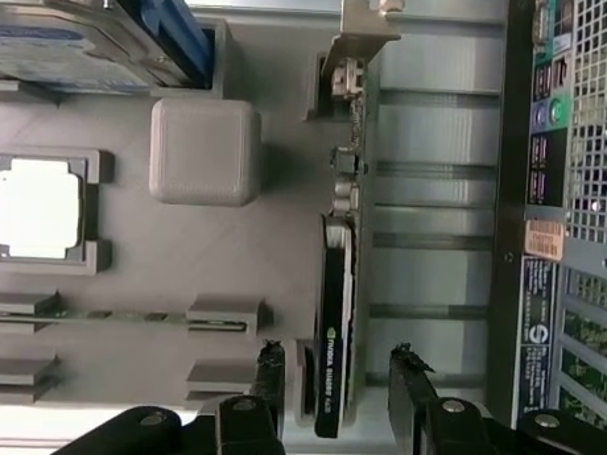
Can you tell me which is farther away, the pale metal bracket located at (359, 37) or the thin dark card located at (338, 290)?
Answer:
thin dark card
Work out how far point (24, 429) is from the camera's viewpoint. In inches, please. Just the number.
Answer:
11.7
distance from camera to point (491, 437) (inches)? Just the number.
Answer:
3.8
